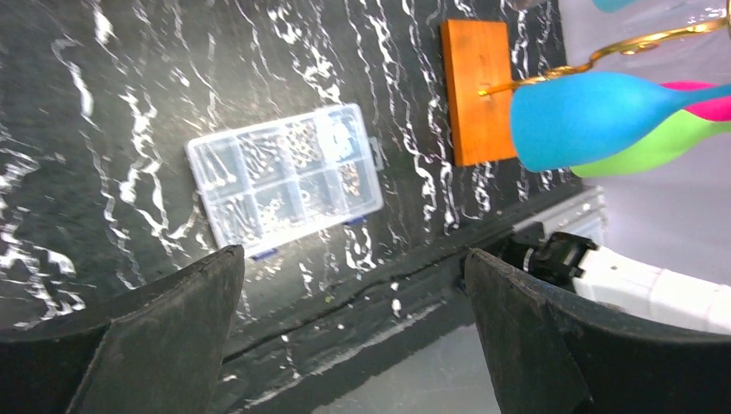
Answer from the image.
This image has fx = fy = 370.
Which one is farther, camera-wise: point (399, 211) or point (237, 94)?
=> point (399, 211)
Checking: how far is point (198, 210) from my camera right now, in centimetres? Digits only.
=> 41
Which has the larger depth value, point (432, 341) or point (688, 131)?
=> point (432, 341)
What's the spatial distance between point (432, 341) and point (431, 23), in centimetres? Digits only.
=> 48
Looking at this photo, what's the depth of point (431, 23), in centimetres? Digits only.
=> 54
